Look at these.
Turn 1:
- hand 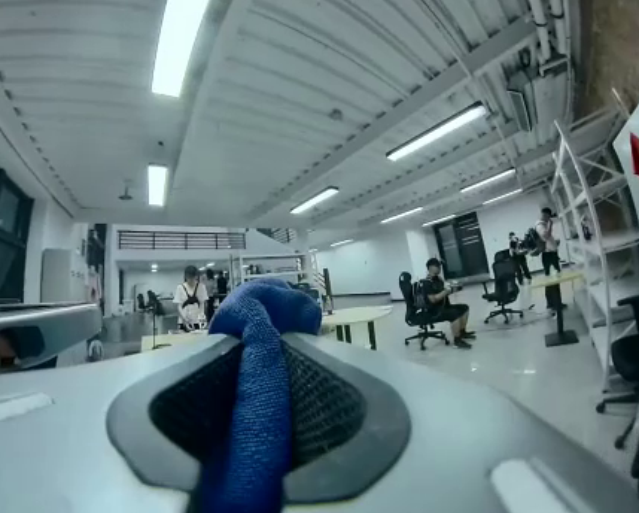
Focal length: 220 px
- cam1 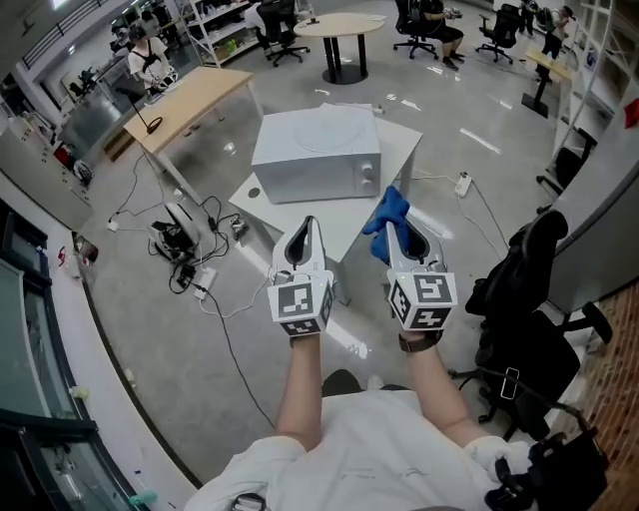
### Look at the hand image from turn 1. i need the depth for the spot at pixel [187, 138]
1.58m.

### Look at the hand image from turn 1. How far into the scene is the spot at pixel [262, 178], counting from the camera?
3.14m.

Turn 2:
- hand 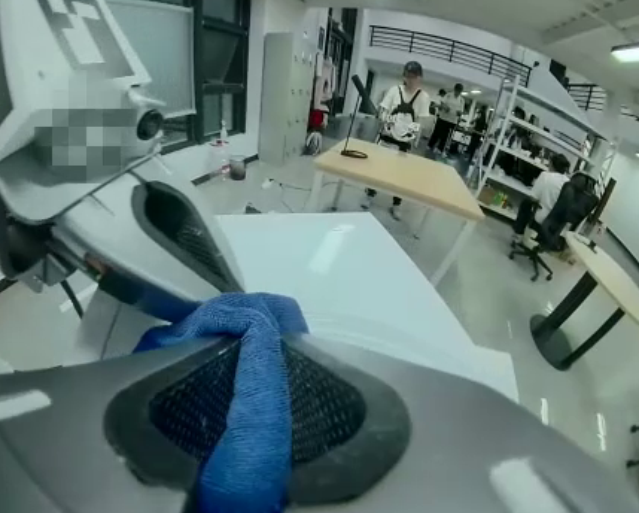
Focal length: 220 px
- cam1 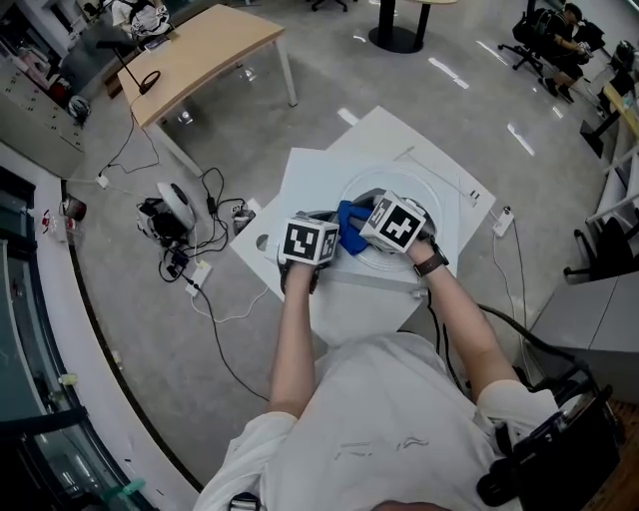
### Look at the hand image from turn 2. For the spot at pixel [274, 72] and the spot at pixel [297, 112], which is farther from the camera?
The spot at pixel [297, 112].

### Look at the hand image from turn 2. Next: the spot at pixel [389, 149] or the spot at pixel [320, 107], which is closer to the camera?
The spot at pixel [389, 149].

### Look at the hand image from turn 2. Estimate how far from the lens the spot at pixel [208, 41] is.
1.57m.

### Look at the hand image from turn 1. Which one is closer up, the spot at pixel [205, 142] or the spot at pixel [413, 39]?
The spot at pixel [413, 39].

